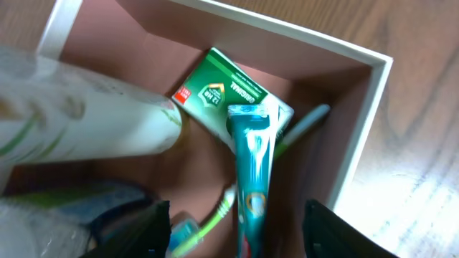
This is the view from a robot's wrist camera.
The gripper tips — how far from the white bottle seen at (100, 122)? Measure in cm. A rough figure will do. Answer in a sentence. The Euclidean distance from the gripper fingertips to the white bottle seen at (100, 122) is 7 centimeters.
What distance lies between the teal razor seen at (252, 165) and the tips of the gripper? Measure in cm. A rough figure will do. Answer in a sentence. From the end effector fingertips to the teal razor seen at (252, 165) it is 6 centimeters.
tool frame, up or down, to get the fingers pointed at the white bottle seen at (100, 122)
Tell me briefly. Move up.
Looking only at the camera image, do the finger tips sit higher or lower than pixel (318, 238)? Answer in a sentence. In the camera image, the finger tips appear higher than pixel (318, 238).
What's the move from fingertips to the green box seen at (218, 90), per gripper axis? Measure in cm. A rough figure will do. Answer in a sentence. Expressed in the hand's own frame, the displacement to the green box seen at (218, 90) is 1 centimeter left, 2 centimeters up and 12 centimeters forward.
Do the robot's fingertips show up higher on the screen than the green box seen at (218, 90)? No.
